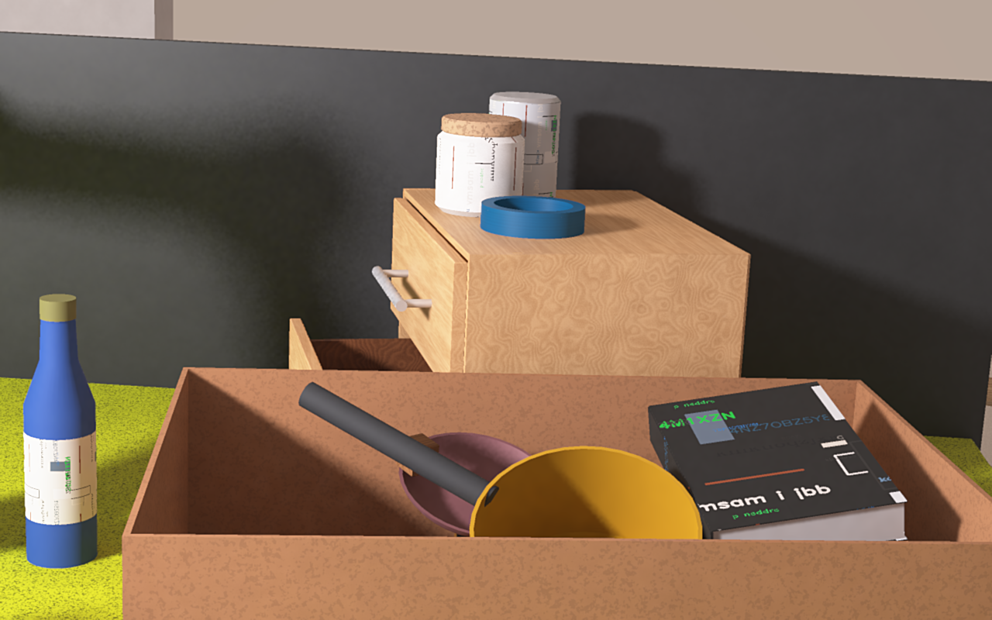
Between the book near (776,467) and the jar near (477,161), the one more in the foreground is the book.
